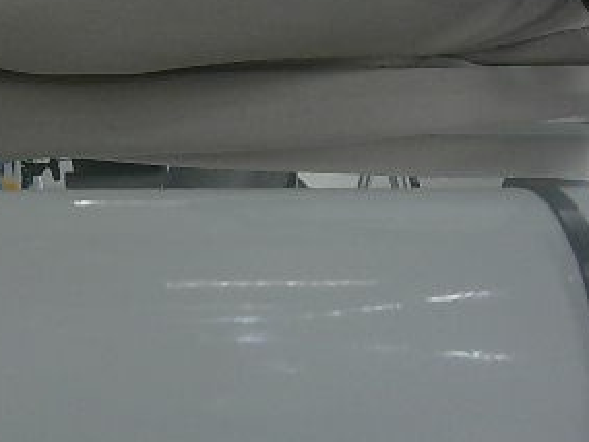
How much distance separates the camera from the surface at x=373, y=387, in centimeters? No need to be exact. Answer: 25 centimeters.
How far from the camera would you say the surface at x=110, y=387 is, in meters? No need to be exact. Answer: 0.24 meters.
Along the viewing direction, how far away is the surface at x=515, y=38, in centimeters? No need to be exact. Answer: 69 centimeters.
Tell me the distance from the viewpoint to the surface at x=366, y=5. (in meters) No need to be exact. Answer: 0.64 meters.
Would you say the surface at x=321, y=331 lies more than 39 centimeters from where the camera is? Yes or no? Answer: No.
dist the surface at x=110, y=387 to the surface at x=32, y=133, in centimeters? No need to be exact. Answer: 39 centimeters.
